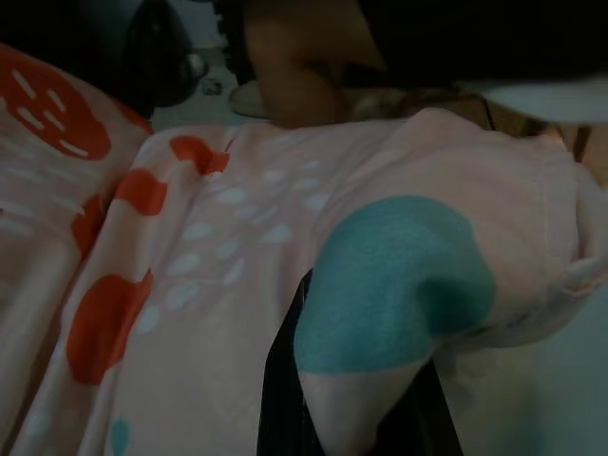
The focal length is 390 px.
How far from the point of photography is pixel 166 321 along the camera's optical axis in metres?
0.129

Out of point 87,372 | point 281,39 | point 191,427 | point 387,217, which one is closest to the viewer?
point 387,217

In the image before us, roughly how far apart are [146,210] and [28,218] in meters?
0.050

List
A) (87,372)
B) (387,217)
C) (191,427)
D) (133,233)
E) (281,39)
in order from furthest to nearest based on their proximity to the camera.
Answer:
(281,39)
(133,233)
(87,372)
(191,427)
(387,217)

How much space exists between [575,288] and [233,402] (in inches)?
3.29

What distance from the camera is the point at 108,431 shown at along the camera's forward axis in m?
0.115

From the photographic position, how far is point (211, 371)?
10.8cm

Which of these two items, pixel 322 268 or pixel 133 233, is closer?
pixel 322 268

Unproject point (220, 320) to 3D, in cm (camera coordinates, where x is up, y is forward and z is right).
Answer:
(-3.0, 11.8, -2.5)

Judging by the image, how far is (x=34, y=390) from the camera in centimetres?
12.8

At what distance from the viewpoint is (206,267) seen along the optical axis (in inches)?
5.68

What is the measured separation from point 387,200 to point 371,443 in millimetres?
40

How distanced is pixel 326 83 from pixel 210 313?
53.3 cm

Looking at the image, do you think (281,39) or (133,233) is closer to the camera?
(133,233)

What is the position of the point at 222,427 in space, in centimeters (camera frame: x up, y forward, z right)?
(-5.2, 9.7, -2.1)

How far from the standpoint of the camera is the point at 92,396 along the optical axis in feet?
0.421

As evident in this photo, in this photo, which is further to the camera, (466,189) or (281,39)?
(281,39)

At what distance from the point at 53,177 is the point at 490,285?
215 mm

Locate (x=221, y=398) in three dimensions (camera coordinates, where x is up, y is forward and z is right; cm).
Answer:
(-4.6, 10.2, -2.2)

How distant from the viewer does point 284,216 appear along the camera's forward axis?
0.148m

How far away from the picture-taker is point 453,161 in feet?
0.265

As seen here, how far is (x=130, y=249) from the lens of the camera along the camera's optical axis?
172mm
